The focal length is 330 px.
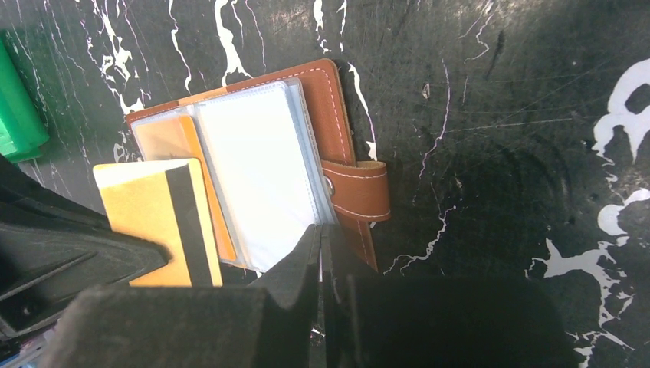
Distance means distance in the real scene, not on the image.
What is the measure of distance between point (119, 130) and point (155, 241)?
0.329 ft

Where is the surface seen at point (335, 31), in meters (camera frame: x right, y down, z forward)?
(0.004, -0.058, 0.123)

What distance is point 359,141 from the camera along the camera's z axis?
134mm

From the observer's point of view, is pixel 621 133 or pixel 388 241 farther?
pixel 388 241

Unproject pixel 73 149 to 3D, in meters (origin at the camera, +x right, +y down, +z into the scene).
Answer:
(-0.224, -0.033, 0.292)

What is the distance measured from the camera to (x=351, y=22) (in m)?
0.119

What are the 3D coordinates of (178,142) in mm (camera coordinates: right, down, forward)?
(-80, -25, 180)

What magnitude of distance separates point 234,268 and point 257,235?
5.2 cm

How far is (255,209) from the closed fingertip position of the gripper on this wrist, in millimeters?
33

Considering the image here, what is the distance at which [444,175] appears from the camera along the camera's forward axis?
0.120m

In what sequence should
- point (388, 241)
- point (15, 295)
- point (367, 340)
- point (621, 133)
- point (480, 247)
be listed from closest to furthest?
point (367, 340) < point (621, 133) < point (480, 247) < point (388, 241) < point (15, 295)

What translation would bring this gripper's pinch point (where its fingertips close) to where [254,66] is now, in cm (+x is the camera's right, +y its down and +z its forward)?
(-2.4, -7.2, 0.0)

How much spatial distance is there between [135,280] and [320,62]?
166mm

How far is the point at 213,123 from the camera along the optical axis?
159 mm

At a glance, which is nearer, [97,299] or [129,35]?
[97,299]

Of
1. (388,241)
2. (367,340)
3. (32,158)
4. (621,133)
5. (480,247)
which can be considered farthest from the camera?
(32,158)

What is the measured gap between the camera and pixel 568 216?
0.103 meters

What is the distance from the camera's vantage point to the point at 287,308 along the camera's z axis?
0.142 ft

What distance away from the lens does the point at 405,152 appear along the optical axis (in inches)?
4.94

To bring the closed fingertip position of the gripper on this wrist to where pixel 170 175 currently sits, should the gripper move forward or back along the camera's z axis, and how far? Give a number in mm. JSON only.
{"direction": "forward", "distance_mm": 25}

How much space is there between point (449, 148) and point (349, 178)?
38mm

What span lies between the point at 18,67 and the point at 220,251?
0.886ft

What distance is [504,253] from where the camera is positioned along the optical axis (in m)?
0.118

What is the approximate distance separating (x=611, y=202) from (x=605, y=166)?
0.037 ft

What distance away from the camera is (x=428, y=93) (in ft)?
0.372

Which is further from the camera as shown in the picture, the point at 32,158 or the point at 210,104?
the point at 32,158

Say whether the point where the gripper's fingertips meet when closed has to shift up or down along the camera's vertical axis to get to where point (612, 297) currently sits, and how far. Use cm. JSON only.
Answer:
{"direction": "down", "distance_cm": 1.7}
